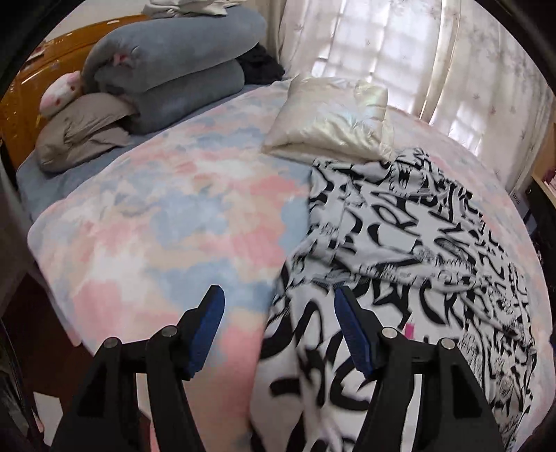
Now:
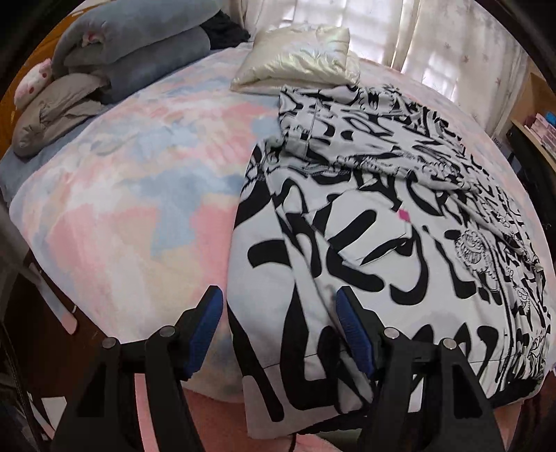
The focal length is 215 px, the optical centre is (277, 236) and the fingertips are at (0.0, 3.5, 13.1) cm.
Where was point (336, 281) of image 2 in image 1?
[333, 408]
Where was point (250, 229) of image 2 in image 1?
[272, 366]
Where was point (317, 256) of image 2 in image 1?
[323, 388]
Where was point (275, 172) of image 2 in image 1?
[299, 289]
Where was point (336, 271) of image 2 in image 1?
[336, 400]
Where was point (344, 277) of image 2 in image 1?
[341, 404]
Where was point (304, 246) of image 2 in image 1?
[314, 381]
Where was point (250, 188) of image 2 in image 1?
[276, 324]
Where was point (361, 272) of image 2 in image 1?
[355, 399]
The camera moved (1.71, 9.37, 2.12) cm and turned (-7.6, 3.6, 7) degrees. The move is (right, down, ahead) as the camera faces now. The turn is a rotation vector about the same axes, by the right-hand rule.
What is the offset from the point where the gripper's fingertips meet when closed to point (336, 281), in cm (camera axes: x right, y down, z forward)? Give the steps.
Same point in image 1: (333, 408)
Lens distortion: too large to triangulate
Estimated depth: about 13.8 cm
Right of the camera: about 4.0 cm
Down from the camera: about 3.0 cm
Offset = (right, down, depth) - fingertips = (4.0, 3.0, 13.8) - (0.0, 3.5, 13.1) = (4.0, -0.5, 0.7) cm
Would closing now pinch that exact spot? maybe
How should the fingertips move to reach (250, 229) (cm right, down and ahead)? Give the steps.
Same point in image 1: (272, 366)
Lens distortion: too large to triangulate
Estimated depth: about 15.3 cm
Right of the camera = (x - centre x) * depth / focal length = (250 - 277) * 15.3 / 215 = -1.9 cm
Down from the camera = (y - centre y) * depth / focal length = (229 - 236) * 15.3 / 215 = -0.5 cm
Offset = (right, down, depth) - fingertips = (-1.9, -0.5, 15.3) - (0.0, 3.5, 13.1) = (-1.9, -4.0, 2.2) cm
Would closing now pinch that exact spot? no
